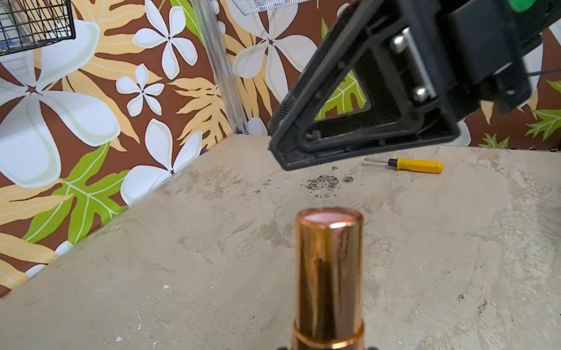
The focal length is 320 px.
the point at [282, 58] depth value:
75 centimetres
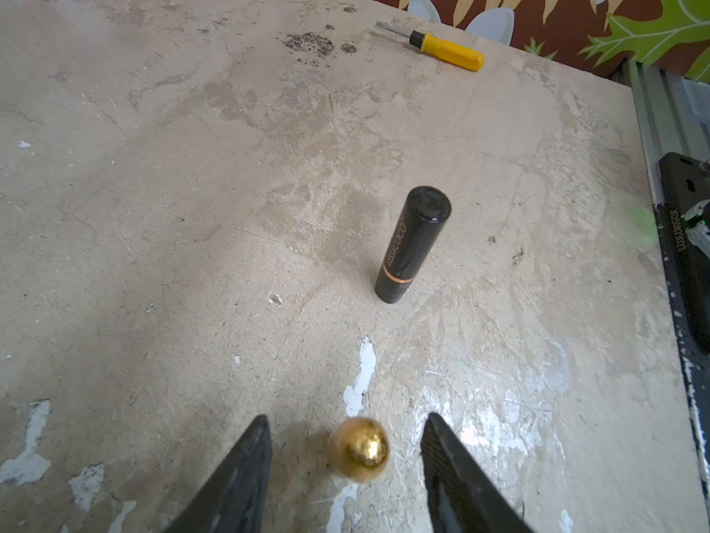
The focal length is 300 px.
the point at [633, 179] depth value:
29 centimetres
